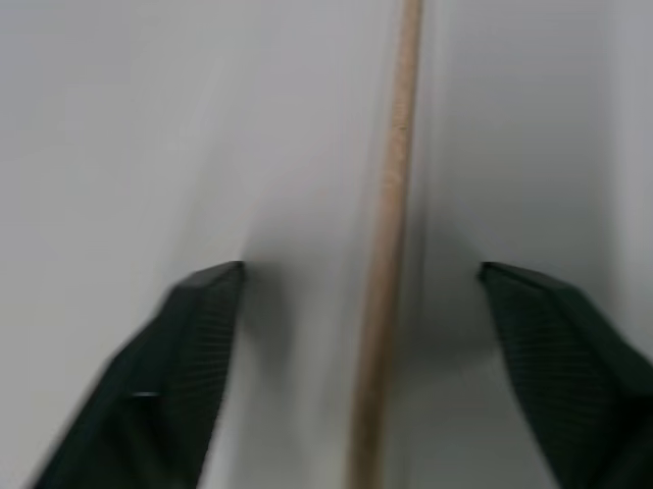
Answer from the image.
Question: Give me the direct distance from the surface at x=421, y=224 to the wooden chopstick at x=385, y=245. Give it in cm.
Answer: 1.1 centimeters

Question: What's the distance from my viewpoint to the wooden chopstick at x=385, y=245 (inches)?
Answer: 4.1 inches from the camera.

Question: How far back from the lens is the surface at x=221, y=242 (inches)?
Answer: Roughly 4.2 inches.

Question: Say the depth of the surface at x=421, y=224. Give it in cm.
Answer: Roughly 10.5 centimeters from the viewpoint.

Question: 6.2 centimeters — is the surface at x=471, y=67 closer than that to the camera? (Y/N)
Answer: N

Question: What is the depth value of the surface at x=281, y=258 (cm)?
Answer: It's 10.5 centimeters away.

